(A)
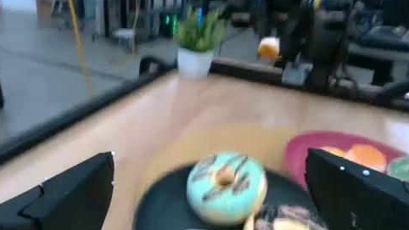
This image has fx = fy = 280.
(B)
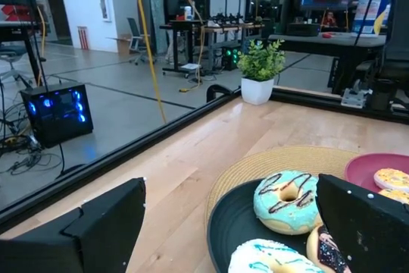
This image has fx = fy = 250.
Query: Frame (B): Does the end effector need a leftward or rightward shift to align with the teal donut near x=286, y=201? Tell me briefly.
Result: Right, no doubt.
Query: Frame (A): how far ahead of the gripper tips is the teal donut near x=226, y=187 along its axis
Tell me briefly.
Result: The teal donut near x=226, y=187: 13.4 cm.
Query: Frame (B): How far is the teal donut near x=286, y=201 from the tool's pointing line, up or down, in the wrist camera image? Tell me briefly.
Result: Moving 10.9 cm down aligns it.
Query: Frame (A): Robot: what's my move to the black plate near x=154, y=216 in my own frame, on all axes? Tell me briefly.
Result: Move 3.7 cm left, 13.3 cm down and 11.7 cm forward.
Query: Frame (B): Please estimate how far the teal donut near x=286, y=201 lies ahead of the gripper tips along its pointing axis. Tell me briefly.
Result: 14.5 cm or so.
